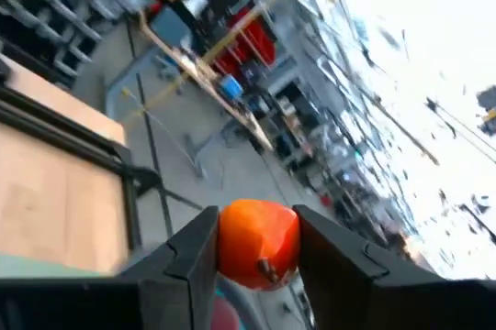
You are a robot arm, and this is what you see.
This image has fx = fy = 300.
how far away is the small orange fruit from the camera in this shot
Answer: about 87 mm
